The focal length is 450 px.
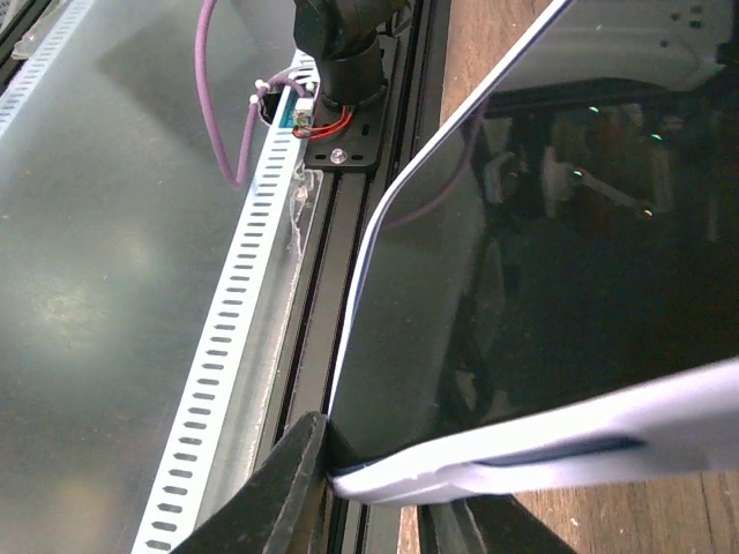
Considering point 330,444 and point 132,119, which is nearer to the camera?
point 330,444

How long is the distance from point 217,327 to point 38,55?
514 mm

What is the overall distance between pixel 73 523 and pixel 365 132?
1.282 ft

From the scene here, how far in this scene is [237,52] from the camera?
53.2cm

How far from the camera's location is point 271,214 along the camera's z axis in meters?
0.408

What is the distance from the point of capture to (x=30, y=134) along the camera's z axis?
0.518 meters

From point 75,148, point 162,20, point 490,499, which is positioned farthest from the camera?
point 162,20

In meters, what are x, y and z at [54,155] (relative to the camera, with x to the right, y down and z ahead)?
(-0.346, -0.135, 0.494)

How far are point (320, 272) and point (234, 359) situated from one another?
97mm

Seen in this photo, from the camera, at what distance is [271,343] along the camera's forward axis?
35.0 centimetres

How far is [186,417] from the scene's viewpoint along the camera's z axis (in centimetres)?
33.2

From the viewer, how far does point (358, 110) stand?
17.35 inches

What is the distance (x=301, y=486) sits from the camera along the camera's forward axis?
0.068m

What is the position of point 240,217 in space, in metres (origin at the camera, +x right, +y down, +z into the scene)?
(-0.116, -0.055, 0.413)

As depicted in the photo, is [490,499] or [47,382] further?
[47,382]

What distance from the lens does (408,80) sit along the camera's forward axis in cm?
47.2

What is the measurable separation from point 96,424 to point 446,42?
493 mm
